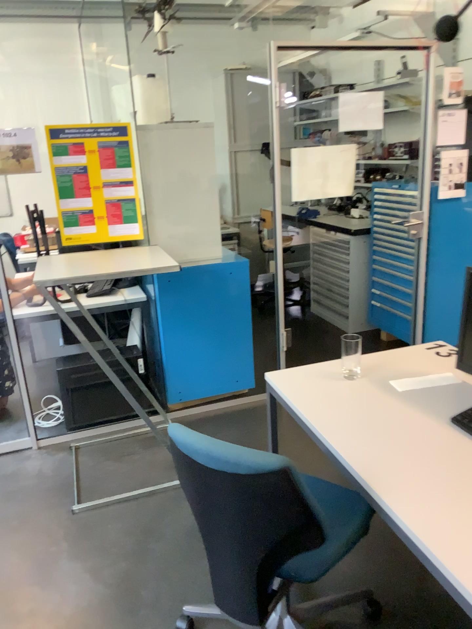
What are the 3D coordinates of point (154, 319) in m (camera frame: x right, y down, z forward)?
(-0.47, 0.07, 3.04)

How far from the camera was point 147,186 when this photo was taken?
284cm

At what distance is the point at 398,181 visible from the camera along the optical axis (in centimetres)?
402

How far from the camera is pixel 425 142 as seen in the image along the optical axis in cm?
341

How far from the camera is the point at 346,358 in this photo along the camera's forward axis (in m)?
2.03

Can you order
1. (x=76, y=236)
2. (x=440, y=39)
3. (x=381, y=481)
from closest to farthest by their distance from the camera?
(x=381, y=481), (x=76, y=236), (x=440, y=39)

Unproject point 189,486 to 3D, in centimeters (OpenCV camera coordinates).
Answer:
(-12, 45, 131)

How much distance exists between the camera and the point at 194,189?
9.64 feet

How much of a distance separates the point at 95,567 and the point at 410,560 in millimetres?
1232

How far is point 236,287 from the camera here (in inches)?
126

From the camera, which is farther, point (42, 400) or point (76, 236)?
point (42, 400)

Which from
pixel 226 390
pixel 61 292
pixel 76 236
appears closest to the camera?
pixel 76 236

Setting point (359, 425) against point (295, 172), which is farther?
point (295, 172)

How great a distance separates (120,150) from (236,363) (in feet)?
4.81

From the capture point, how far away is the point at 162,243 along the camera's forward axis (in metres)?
2.96

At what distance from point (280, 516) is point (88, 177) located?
2066 millimetres

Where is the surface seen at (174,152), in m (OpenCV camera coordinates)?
(-0.33, -0.85, 2.84)

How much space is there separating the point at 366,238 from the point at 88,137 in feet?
8.00

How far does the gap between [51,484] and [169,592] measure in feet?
3.20

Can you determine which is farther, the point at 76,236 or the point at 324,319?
the point at 324,319

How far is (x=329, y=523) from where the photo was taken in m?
1.56

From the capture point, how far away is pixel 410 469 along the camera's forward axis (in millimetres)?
1366

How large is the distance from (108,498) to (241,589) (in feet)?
4.15
